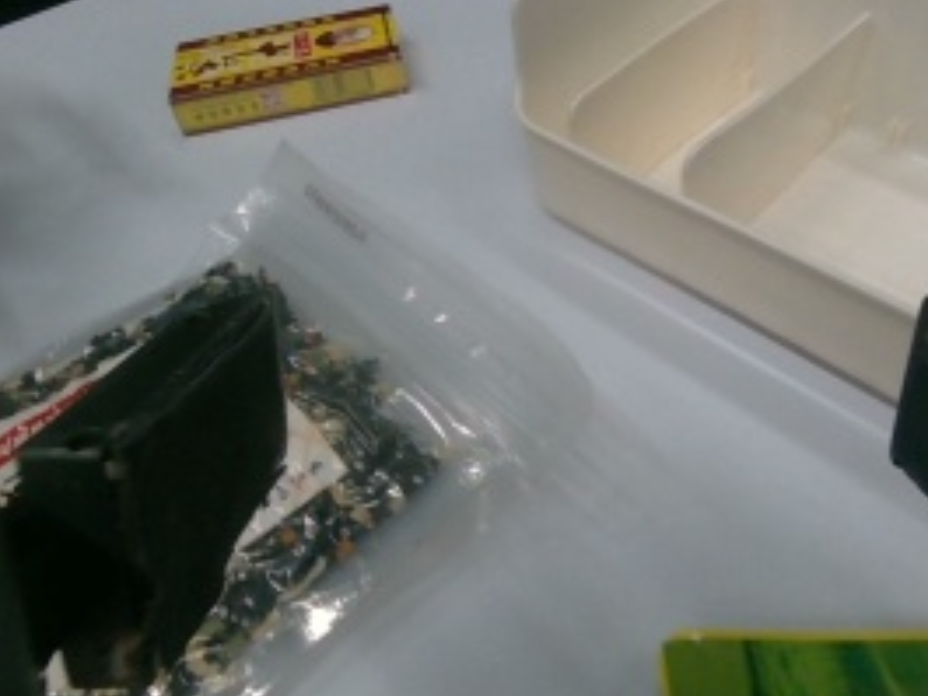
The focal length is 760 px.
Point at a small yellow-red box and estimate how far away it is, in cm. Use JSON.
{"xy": [299, 64], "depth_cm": 39.3}
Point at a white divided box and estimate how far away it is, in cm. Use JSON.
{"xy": [863, 117], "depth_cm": 33.1}
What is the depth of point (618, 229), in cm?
29.3
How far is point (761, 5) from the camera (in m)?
0.337
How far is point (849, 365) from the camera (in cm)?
24.9
